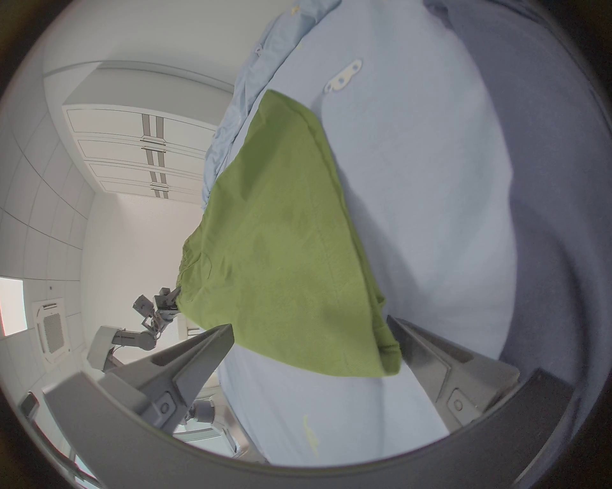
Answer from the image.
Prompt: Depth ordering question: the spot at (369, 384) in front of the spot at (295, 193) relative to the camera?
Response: yep

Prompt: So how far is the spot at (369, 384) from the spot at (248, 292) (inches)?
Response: 5.4

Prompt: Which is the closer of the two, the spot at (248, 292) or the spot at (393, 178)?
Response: spot at (393, 178)

